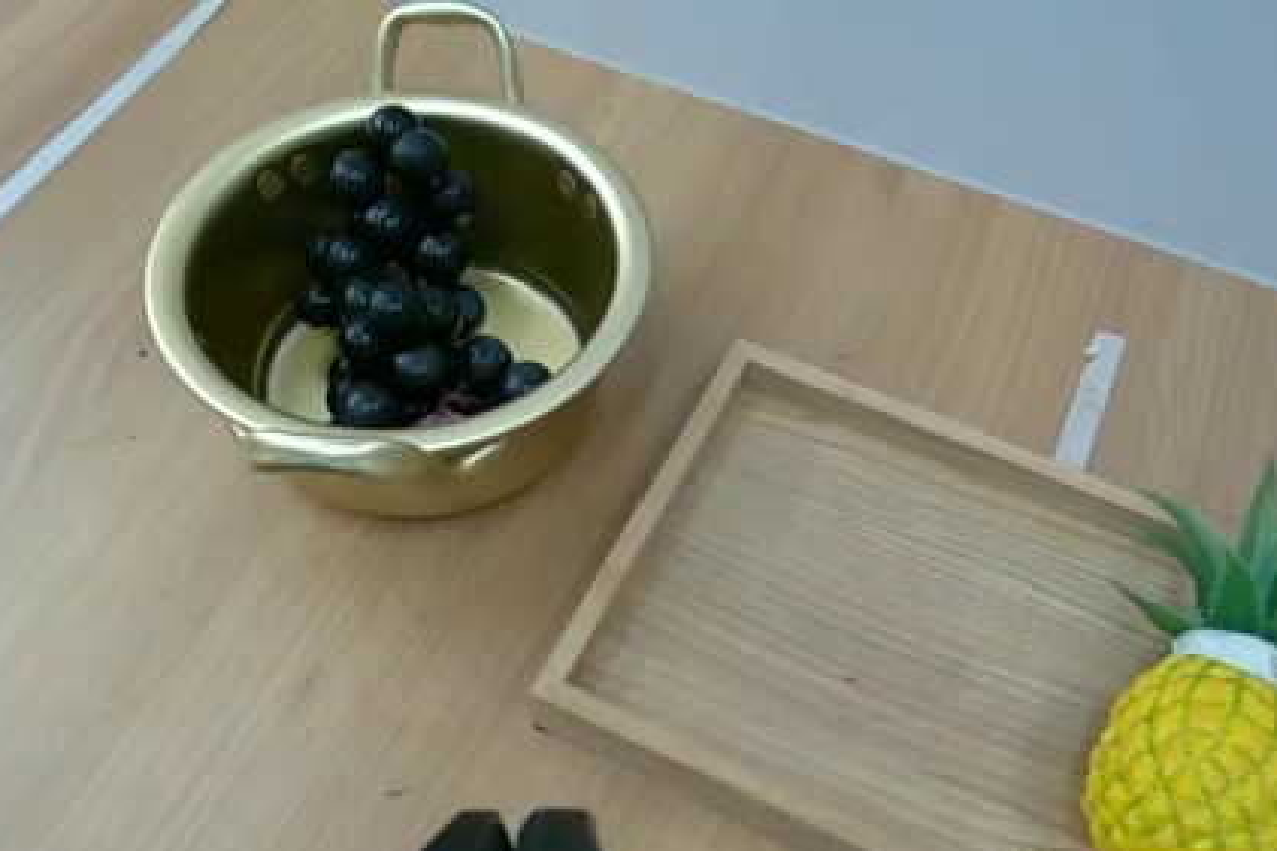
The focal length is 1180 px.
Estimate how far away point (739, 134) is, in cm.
53.3
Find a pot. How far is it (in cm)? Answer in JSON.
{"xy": [561, 237], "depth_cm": 44.4}
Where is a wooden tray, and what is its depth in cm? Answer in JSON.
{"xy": [857, 631], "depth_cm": 39.4}
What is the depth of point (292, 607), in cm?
40.2
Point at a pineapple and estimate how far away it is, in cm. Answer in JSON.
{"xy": [1199, 804], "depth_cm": 31.0}
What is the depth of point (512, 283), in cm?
46.9
